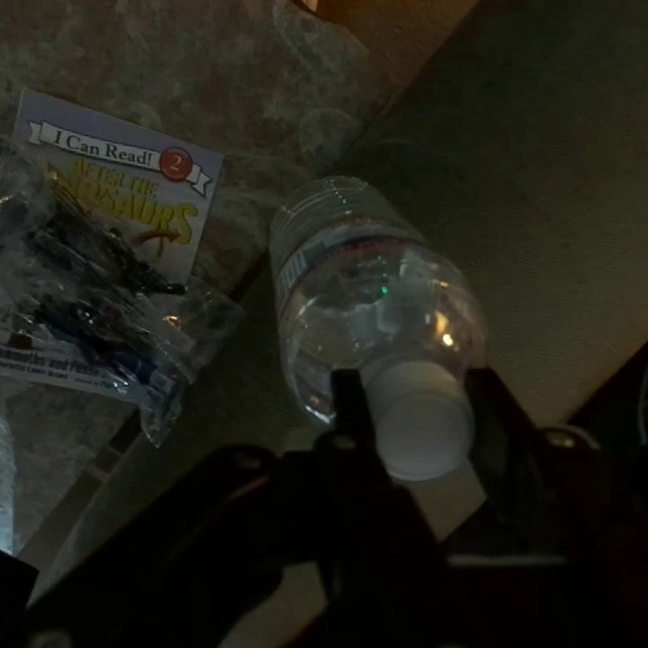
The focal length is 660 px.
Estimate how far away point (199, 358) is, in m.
0.50
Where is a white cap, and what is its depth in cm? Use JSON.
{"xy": [416, 397], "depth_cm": 15.3}
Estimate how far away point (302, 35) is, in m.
0.51
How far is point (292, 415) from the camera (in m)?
0.46
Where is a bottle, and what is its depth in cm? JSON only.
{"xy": [380, 316], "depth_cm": 18.0}
